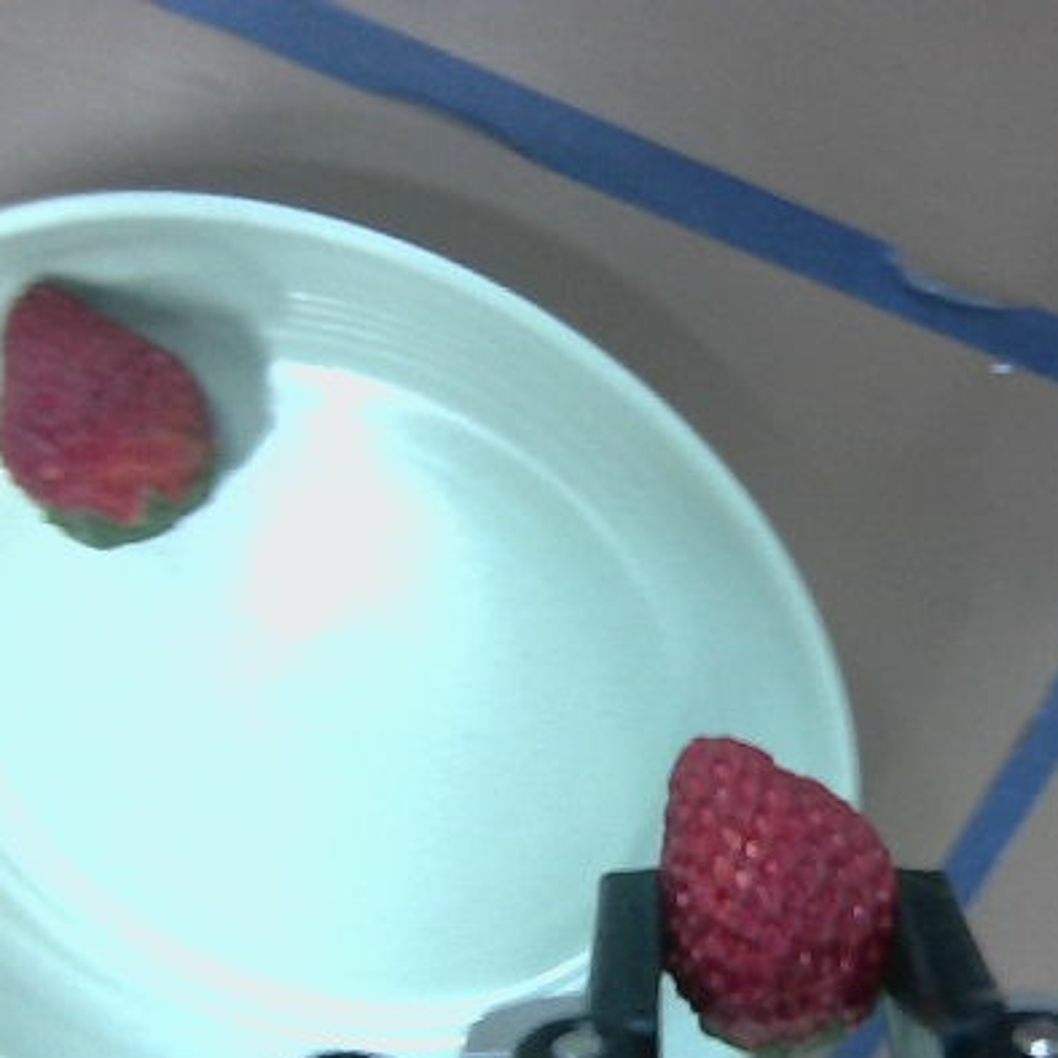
- Which border of the image, right or left, is farther from the plate at 251,790?
- right
- If you read the photo like a line of Hebrew text, does the strawberry at 777,874 come after or before the middle?
- before
- If this image were projected onto a see-through screen, is the plate at 251,790 on the left or right for viewers on the projector's side?
- left
